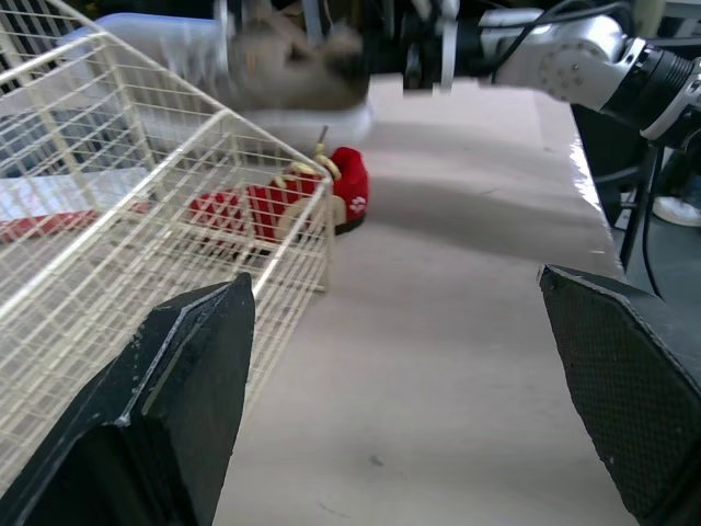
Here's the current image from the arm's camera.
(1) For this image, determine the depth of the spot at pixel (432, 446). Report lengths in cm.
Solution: ~24.8 cm
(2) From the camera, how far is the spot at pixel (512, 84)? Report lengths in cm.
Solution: ~35.9 cm
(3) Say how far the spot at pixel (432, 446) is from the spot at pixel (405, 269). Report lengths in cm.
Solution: ~14.5 cm
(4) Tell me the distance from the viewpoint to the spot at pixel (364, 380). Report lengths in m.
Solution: ~0.280 m
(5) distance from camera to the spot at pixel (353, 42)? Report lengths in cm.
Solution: ~36.4 cm
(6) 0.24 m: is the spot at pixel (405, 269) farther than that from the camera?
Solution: yes
